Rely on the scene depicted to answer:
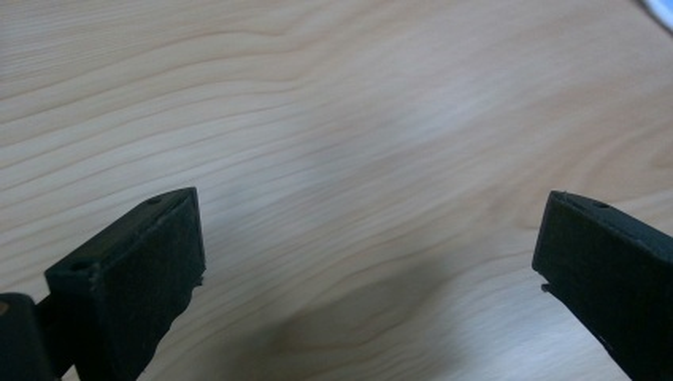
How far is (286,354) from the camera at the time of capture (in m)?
0.114

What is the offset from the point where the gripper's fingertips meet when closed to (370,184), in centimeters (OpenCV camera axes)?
(0.4, -1.0, 2.1)

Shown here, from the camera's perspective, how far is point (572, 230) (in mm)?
78

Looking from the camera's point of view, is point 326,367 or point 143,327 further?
point 326,367

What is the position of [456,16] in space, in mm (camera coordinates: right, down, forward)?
(57, -83, 164)

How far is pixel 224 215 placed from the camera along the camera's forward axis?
0.128 metres

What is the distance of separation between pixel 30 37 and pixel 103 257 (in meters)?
0.155

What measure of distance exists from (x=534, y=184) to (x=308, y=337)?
0.342 ft

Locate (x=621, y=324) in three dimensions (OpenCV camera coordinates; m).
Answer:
(0.056, 0.026, 0.067)

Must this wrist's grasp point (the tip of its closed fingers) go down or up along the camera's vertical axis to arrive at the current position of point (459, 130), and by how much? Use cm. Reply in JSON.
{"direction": "up", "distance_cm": 3.2}

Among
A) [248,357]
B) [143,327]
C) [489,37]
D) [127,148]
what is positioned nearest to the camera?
[143,327]

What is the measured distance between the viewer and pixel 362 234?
0.128 meters

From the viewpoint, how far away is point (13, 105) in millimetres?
140

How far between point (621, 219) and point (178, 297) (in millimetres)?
97

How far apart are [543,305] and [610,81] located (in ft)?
0.356

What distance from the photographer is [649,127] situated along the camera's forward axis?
0.483ft

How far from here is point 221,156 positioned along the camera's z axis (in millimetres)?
136

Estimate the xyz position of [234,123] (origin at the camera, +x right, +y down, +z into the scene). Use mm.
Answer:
(-42, -28, 141)

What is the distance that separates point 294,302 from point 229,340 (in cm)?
2.4

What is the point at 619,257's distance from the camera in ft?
0.219

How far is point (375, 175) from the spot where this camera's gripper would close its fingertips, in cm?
2.6

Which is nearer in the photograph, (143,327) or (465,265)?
(143,327)

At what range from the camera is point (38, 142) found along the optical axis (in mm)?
135

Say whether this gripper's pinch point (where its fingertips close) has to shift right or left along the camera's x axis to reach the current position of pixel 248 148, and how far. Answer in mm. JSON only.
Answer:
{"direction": "left", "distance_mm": 45}

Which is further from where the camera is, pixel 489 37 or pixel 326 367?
pixel 489 37

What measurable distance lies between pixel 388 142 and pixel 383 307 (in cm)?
6.4

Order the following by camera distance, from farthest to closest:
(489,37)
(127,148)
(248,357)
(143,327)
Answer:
(489,37), (127,148), (248,357), (143,327)
